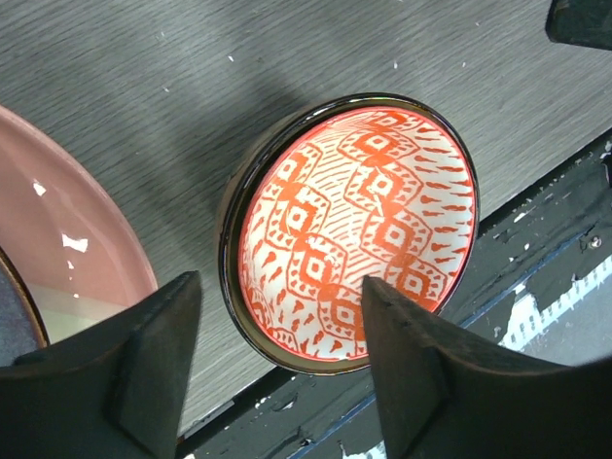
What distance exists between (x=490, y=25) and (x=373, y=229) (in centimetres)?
14.6

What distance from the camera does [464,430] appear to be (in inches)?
2.47

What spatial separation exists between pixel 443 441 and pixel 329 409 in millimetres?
244

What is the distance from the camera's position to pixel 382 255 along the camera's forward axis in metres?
0.235

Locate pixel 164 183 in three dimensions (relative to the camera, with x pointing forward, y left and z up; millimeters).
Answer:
(205, 70, 23)

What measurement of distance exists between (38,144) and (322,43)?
0.146 metres

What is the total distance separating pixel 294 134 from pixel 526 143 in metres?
0.216

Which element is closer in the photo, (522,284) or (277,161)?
(277,161)

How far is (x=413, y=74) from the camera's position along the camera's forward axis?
24.5cm

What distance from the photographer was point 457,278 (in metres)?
0.214

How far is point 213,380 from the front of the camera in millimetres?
251

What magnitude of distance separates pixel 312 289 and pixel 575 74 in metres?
0.243

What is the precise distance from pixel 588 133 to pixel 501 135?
0.291 feet

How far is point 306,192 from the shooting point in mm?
217

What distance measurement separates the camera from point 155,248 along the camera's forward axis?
0.697 feet

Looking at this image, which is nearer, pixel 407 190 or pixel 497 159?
pixel 407 190

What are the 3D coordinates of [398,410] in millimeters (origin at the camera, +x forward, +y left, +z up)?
(97, -21, -41)

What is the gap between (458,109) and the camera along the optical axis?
0.873 ft

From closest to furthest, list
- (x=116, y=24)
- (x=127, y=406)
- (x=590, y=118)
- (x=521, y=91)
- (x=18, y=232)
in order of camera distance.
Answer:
(x=127, y=406), (x=18, y=232), (x=116, y=24), (x=521, y=91), (x=590, y=118)

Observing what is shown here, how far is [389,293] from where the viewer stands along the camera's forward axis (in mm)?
119

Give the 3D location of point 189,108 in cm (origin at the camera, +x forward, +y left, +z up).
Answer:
(20.0, 5.6, 5.8)

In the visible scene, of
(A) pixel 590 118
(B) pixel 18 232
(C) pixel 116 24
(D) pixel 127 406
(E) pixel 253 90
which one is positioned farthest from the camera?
(A) pixel 590 118

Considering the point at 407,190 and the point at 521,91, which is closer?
the point at 407,190
